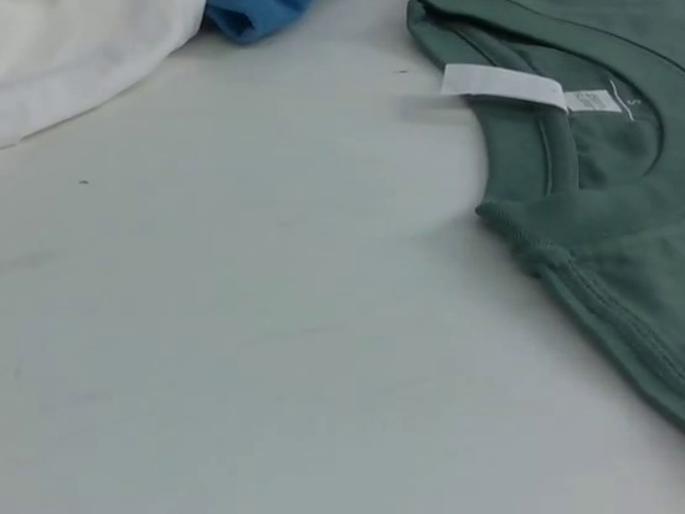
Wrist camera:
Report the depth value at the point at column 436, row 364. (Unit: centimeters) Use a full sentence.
The point at column 436, row 364 appears at a camera distance of 32.8 cm.
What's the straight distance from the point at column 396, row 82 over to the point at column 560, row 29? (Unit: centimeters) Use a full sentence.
distance from the point at column 396, row 82 to the point at column 560, row 29 is roughly 7.7 cm
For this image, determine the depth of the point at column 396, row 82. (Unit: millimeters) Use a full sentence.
Measured from the camera, the point at column 396, row 82 is 461 mm away.
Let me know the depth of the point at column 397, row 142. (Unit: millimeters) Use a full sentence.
The range from the camera to the point at column 397, row 142 is 425 mm.
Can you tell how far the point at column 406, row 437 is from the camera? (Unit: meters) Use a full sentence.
The z-distance from the camera to the point at column 406, row 437 is 0.304 m.
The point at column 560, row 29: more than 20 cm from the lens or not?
yes
